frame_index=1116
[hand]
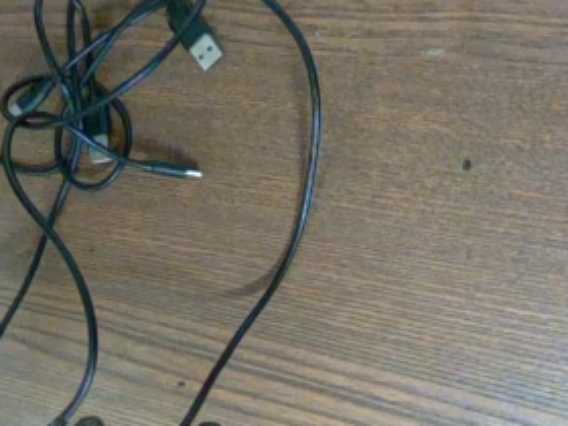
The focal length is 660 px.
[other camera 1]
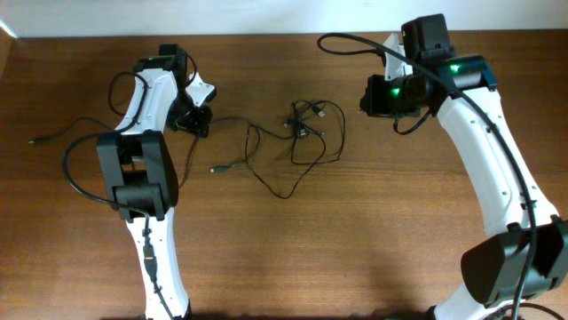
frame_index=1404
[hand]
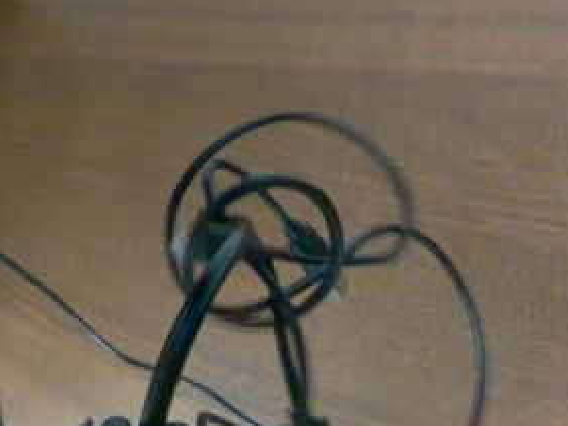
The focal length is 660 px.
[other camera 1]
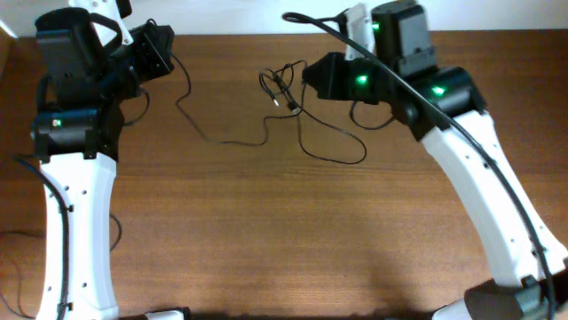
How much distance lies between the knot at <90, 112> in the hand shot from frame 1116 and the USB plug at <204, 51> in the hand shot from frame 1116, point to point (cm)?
My estimate is 6.3 cm.
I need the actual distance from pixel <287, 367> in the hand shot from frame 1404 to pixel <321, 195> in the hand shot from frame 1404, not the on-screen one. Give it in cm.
Around 12.3 cm, point to point.
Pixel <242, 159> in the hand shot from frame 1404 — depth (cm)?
It's roughly 52.8 cm from the lens.
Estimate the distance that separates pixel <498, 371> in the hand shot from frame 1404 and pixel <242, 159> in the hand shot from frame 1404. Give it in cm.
I get 23.9 cm.
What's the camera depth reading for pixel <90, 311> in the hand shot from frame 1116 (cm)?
Somewhere near 32.1 cm.
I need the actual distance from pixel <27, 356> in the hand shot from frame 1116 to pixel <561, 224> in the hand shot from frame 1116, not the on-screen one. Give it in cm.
Around 25.6 cm.
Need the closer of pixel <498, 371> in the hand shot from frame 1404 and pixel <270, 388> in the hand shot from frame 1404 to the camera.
Pixel <498, 371> in the hand shot from frame 1404, it seems.
